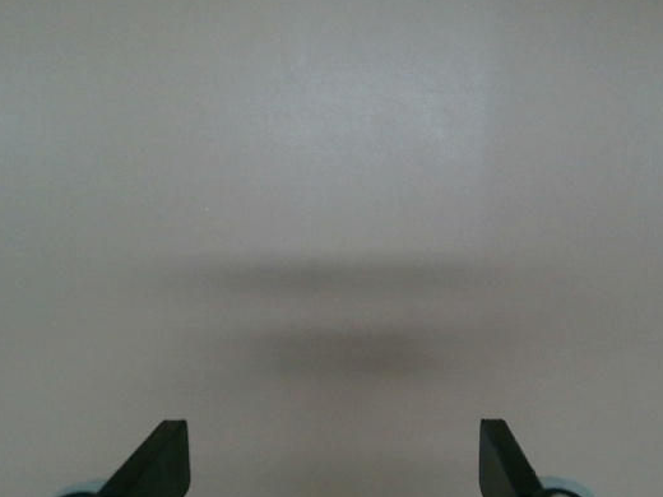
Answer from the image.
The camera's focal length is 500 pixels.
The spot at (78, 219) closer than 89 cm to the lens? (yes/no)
Yes
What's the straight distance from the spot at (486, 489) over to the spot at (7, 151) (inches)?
Around 21.3 in.
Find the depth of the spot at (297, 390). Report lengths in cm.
I'd estimate 51.9 cm.
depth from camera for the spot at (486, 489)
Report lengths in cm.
About 14.1 cm.
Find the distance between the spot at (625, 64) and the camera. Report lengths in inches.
I'd estimate 18.0 in.
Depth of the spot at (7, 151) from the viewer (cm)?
It's roughly 50.6 cm from the lens.
